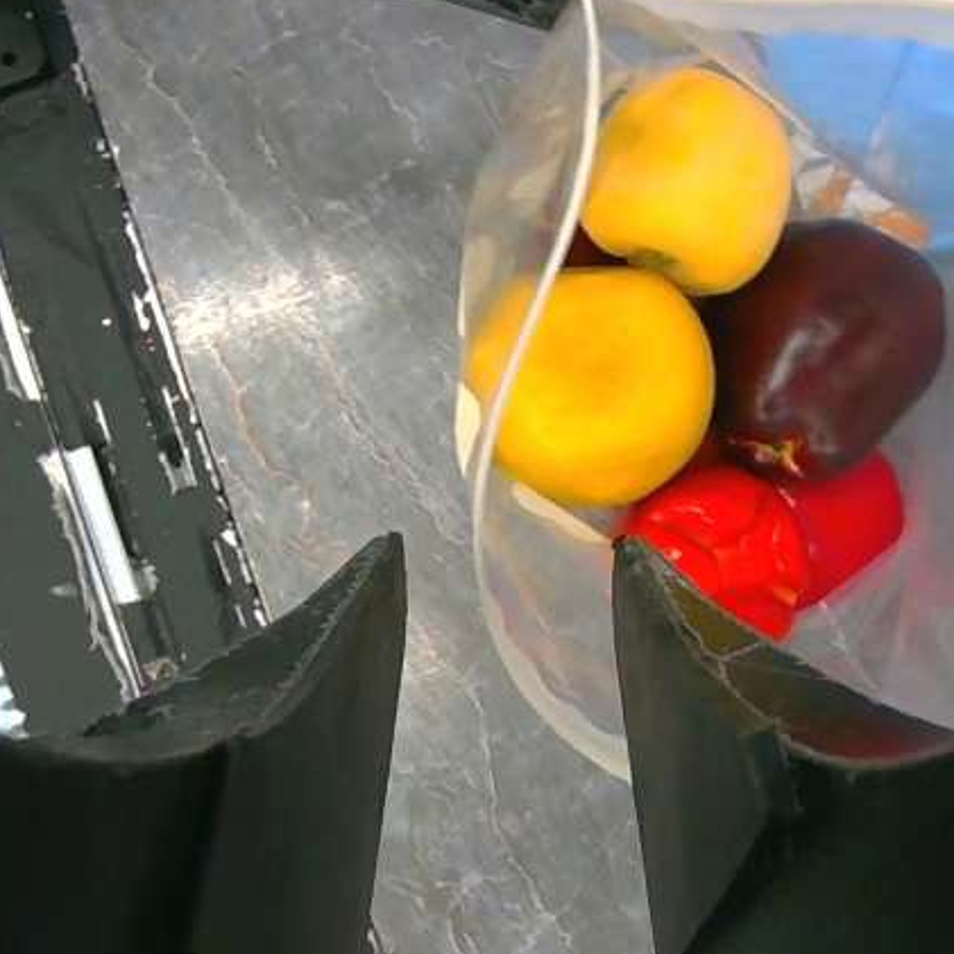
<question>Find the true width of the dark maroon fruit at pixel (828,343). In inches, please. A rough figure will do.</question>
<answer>3 in</answer>
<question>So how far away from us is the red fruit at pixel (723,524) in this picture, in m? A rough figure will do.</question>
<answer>0.26 m</answer>
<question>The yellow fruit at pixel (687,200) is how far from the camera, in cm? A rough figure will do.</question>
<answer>24 cm</answer>
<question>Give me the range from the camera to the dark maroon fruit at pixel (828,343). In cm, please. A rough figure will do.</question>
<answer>25 cm</answer>
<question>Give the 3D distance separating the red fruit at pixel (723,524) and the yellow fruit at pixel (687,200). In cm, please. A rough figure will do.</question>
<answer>9 cm</answer>
